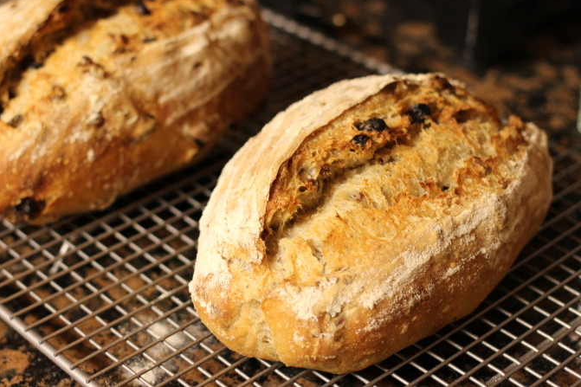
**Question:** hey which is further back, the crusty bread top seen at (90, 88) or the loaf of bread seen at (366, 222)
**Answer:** crusty bread top

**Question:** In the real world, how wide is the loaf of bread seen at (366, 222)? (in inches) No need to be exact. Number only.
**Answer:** 5

